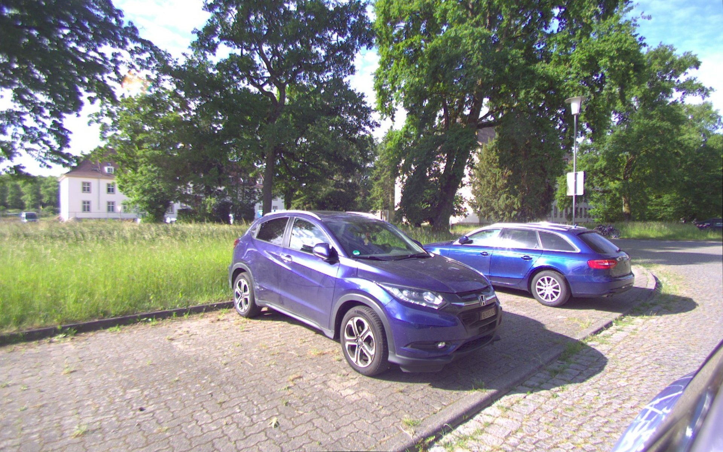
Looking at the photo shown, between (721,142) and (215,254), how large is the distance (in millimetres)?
80218

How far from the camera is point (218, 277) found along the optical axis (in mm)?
6797

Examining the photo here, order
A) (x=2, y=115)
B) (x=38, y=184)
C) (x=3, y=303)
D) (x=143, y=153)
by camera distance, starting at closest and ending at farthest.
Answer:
(x=3, y=303), (x=2, y=115), (x=38, y=184), (x=143, y=153)

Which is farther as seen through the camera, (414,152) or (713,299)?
(414,152)

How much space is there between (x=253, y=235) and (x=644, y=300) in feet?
24.5

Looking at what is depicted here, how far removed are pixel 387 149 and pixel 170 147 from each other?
2645 centimetres

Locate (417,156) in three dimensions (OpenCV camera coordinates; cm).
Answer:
(419, -432, 2595)

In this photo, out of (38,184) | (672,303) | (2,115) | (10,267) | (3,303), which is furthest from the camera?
(38,184)

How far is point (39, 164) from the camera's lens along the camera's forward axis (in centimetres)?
2291

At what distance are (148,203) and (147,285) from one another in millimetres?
42263

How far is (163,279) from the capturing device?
20.8 feet

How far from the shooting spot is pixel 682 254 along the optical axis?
16.2 meters

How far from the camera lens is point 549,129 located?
21.3 metres

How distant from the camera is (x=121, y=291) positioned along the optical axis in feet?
18.7

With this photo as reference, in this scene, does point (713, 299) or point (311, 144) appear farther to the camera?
point (311, 144)

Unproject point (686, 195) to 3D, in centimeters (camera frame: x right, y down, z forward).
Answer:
(5171, -396, 5863)

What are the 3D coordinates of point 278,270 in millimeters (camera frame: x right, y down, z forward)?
(-1005, 603, 4815)

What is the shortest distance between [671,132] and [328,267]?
203 ft

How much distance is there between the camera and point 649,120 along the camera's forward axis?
4487cm

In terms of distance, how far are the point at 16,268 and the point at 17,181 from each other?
910 inches

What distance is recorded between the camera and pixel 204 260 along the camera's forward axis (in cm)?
714

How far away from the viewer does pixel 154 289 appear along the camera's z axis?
609 cm

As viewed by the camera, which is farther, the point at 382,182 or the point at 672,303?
the point at 382,182
